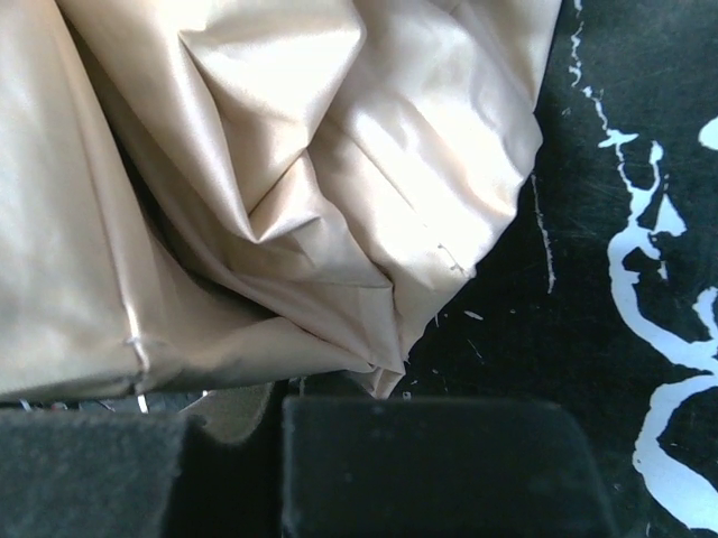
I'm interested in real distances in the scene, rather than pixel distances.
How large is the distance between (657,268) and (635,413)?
0.102ft

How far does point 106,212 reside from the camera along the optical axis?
63mm

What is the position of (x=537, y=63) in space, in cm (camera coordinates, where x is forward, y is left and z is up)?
(8.7, -3.1, 3.6)

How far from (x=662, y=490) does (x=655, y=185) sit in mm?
63

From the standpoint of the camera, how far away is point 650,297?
0.300ft

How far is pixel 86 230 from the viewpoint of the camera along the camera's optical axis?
0.061m

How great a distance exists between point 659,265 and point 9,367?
102mm

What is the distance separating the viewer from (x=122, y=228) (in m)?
0.064

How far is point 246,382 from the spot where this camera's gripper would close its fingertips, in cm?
6.6

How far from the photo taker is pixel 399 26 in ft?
0.244

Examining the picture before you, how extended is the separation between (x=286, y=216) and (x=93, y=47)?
37mm

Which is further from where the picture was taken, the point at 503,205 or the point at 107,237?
the point at 503,205

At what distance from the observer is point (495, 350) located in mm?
115

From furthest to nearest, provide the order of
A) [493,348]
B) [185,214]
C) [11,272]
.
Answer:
[493,348] → [185,214] → [11,272]

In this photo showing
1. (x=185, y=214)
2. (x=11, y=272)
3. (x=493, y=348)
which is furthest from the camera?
(x=493, y=348)

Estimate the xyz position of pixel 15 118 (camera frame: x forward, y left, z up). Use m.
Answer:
(0.057, 0.043, 0.019)

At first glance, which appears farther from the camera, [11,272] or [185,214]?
[185,214]

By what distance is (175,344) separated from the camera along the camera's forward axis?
6.6 centimetres

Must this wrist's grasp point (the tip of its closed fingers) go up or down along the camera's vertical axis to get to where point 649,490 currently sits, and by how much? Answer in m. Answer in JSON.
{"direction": "down", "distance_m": 0.027}

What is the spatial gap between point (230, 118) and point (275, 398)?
0.157 feet

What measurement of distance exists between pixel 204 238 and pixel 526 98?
6.1 centimetres

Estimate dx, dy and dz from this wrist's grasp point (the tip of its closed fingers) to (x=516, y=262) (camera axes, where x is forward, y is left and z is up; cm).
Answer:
(-4.4, -5.2, 2.0)

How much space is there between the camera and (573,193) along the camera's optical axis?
0.093 meters

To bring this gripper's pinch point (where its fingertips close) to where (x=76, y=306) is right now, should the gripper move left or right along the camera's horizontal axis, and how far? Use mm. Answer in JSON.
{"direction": "left", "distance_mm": 17}

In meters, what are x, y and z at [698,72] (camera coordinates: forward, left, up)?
(0.077, -0.051, 0.030)

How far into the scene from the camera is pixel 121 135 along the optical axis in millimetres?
72
